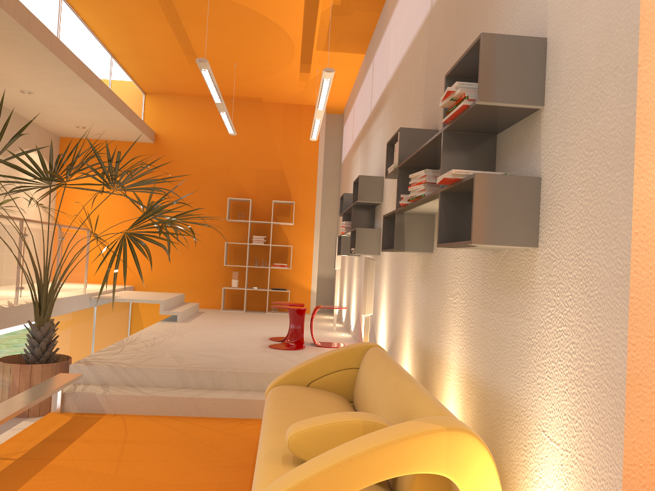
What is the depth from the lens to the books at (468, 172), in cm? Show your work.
Edge pixels: (439, 176), (508, 173)
True span across the view ≈ 28.5 cm
Span in the image = √((508 − 439)² + (176 − 173)²) = 69 px
Focal length ≈ 570 px
Distance from the camera = focal length × true span / span in the image = 570 × 28.5 / 69 = 235.4 cm
